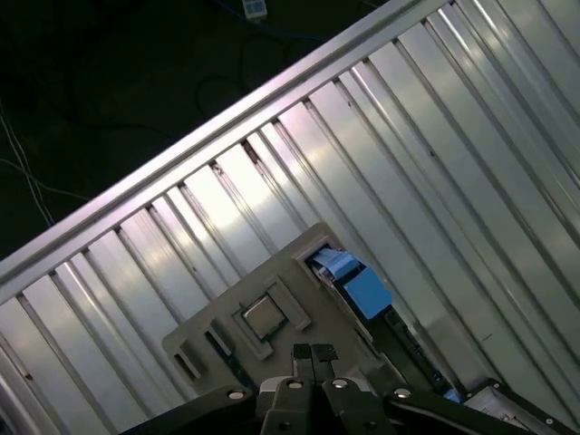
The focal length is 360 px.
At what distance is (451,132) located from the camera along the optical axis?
390 millimetres

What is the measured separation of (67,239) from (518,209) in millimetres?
486

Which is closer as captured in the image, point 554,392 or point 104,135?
point 554,392

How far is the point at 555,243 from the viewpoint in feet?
1.275

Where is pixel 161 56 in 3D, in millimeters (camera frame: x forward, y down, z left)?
(1208, -559, 427)

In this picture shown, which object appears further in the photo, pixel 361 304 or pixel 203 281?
pixel 203 281

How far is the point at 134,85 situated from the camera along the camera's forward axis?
120.2 centimetres

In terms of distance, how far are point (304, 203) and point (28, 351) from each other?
32.3 centimetres

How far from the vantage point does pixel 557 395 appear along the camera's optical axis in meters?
0.383

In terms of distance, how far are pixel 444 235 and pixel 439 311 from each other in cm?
8.1

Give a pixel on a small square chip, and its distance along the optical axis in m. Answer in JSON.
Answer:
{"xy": [265, 315], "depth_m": 0.357}

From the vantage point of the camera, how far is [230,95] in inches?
47.92

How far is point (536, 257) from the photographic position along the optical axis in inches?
15.25

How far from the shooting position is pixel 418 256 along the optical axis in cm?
38.5

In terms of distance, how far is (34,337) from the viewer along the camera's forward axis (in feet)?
1.198

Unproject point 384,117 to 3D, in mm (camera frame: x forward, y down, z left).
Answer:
(390, -113, -105)

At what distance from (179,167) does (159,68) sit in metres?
1.003

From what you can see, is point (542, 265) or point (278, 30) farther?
point (278, 30)
